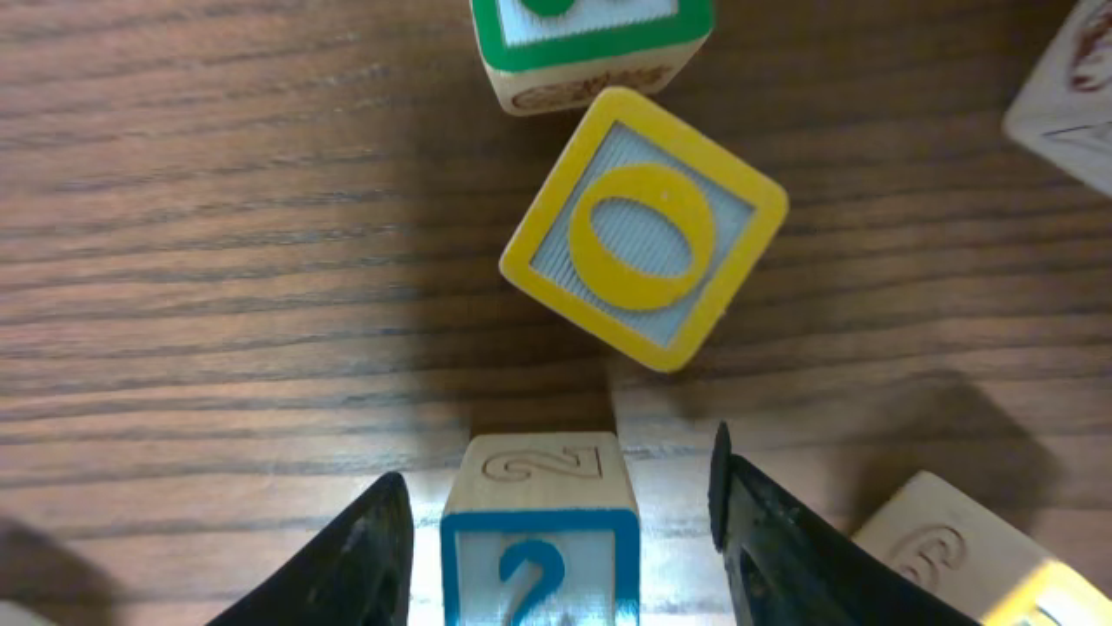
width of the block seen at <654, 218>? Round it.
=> The physical width of the block seen at <654, 218> comes out to 3 cm.
